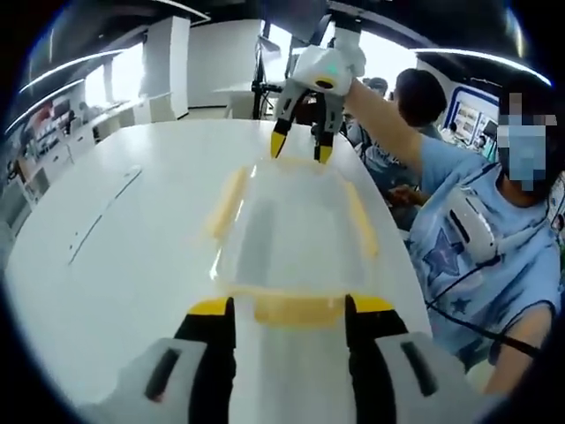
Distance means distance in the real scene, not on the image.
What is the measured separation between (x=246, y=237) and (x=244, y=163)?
0.689ft

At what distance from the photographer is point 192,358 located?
0.152ft

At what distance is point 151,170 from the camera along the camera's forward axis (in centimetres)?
35.3

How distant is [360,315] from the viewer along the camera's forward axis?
0.260 ft

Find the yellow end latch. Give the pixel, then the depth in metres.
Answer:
[296,308], 0.171 metres

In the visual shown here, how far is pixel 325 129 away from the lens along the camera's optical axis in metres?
0.25

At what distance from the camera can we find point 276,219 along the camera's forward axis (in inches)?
10.94

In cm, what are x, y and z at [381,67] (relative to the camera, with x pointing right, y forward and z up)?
(229.2, 307.4, 347.7)

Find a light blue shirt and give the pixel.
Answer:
[516, 263]

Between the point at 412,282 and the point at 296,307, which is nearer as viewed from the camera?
the point at 296,307

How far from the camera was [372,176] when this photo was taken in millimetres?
894

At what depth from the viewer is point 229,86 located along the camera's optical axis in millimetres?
3754

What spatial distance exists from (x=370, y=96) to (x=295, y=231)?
11.16 inches

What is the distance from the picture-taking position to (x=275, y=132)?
0.25m

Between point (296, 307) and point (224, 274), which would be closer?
point (296, 307)

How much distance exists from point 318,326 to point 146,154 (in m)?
0.59

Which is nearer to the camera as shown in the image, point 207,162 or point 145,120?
point 207,162

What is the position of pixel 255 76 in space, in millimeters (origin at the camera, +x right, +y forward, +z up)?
(-149, 699, 630)

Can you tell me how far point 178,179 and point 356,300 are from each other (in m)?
0.37

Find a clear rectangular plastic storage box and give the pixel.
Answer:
[291,238]
